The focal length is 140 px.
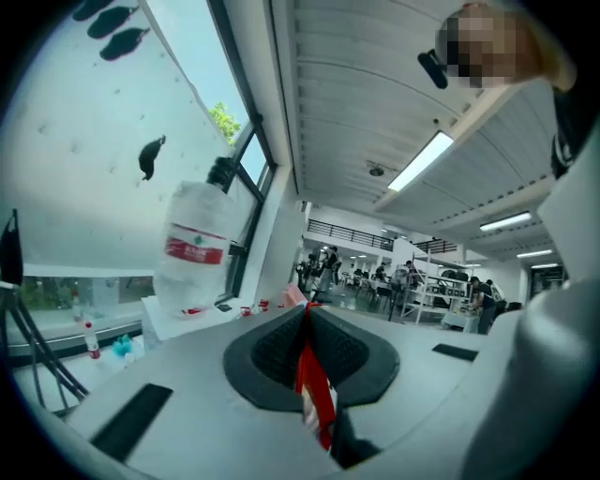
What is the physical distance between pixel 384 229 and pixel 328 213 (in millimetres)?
2058

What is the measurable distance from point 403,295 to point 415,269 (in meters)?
0.750

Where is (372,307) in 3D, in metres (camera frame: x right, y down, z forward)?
(1.925, 1.967, 3.543)

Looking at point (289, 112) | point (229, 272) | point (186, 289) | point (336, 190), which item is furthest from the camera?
point (336, 190)

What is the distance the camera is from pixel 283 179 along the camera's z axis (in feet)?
7.222

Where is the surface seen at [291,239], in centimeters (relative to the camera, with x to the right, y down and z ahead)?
(-19.2, 1.4, 201.6)

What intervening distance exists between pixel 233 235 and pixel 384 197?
292.6cm

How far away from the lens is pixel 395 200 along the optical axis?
2820mm

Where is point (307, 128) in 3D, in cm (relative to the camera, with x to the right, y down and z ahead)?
(4.9, -156.3, 171.8)

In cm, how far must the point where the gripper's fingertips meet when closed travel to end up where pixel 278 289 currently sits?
192.0

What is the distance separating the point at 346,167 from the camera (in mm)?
2322

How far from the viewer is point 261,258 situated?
1.963 metres

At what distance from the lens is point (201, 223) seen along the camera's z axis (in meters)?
0.392

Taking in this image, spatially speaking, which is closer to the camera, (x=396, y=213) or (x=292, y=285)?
(x=292, y=285)

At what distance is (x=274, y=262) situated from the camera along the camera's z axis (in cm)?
195.7

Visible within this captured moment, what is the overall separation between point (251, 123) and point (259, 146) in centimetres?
44.7

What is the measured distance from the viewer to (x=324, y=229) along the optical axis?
4731mm

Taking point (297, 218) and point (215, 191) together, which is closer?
point (215, 191)

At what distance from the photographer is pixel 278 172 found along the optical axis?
2.231 meters

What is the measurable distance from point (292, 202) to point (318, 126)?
1627 mm

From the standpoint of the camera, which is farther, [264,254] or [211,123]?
[264,254]

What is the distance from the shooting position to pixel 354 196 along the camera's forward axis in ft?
10.554

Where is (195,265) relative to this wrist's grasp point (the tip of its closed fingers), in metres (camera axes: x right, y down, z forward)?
(-0.357, 0.034, 0.274)

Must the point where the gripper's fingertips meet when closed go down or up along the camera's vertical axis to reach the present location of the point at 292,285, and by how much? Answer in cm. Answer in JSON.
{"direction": "down", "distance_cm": 50.4}

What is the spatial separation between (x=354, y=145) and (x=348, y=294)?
427.0 cm

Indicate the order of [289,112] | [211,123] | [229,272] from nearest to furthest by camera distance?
[211,123] → [289,112] → [229,272]

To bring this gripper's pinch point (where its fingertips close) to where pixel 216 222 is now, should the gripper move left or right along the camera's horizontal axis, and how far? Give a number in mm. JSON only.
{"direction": "left", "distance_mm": 310}
